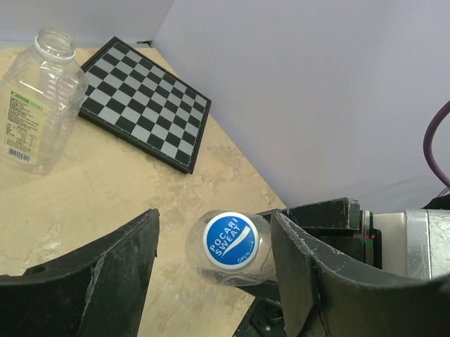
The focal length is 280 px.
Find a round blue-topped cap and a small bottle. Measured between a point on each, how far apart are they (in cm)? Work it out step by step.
Round blue-topped cap: at (230, 234), depth ≈ 16.5 cm
Small bottle: at (228, 248), depth ≈ 16.2 cm
Gap in the image plane ≈ 0.8 cm
Depth gap = 16.5 − 16.2 = 0.3 cm
Total distance = √(gap in the image plane² + depth gap²) = √(0.8² + 0.3²) = 0.9 cm
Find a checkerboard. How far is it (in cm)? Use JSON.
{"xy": [136, 100], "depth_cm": 64.3}
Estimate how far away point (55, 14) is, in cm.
58.3
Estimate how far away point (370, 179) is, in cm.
68.9
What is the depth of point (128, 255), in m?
0.10
